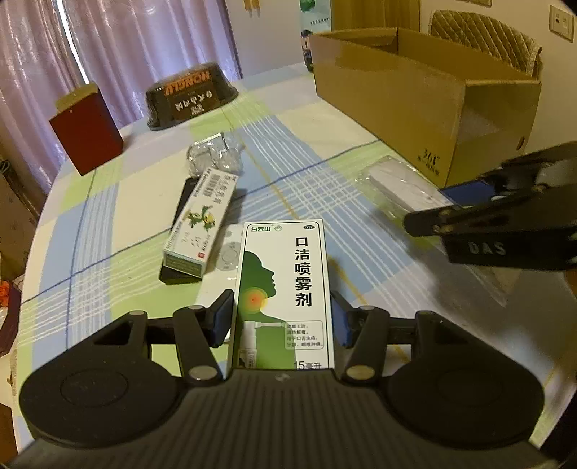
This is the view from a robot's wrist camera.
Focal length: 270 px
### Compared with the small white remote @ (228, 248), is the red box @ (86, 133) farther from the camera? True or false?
True.

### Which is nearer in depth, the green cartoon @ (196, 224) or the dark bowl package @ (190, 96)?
The green cartoon.

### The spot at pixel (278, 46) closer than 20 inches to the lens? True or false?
False.

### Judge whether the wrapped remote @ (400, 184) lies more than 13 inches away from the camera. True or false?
False.

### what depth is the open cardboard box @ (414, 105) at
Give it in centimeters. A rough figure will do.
Around 24 centimeters.

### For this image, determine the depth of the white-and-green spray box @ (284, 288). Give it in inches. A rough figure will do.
Around 6 inches.

